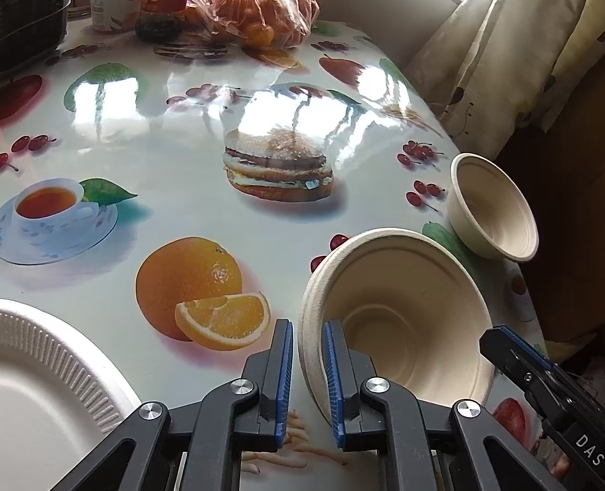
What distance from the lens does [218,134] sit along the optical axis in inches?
9.03

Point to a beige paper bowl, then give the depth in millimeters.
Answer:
(404, 325), 183 millimeters

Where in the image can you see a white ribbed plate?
[8,393]

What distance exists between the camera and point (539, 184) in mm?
711

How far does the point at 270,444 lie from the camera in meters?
0.064

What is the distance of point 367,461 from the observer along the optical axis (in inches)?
5.89

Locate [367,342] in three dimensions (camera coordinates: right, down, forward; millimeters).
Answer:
(41, 61, 178)

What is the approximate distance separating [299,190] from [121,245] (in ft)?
0.454

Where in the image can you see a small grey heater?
(22,11)

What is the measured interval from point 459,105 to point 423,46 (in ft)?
0.898

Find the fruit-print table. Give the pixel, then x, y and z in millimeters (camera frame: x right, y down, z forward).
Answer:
(163, 161), at (-103, -63, 197)

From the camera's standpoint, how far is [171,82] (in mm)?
242

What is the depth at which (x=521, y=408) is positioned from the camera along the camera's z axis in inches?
8.25

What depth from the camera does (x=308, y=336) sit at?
0.120 meters

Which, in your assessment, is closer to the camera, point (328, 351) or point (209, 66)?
point (328, 351)

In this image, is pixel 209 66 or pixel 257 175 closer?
pixel 257 175

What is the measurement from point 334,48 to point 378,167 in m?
0.281

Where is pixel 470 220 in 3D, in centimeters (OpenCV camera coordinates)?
(14.7, -2.2, 22.9)

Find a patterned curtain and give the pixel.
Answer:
[525,26]

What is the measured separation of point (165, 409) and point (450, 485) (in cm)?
7.6

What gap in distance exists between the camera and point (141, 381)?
0.423 feet

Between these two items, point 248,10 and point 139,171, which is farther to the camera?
point 248,10
